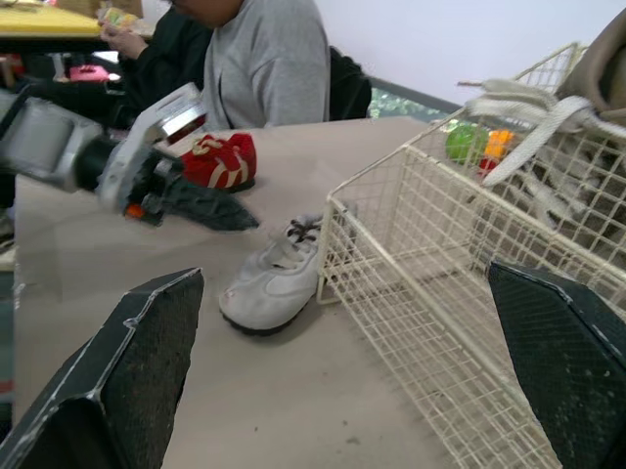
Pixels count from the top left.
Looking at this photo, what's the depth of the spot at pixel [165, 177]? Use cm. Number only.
30.6
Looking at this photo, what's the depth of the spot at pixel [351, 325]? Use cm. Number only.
30.6
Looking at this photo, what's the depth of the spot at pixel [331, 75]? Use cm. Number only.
86.7
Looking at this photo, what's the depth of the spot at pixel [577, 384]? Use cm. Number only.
6.7
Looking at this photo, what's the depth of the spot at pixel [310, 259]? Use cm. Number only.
30.5
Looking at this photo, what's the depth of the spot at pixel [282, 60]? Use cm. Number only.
79.0
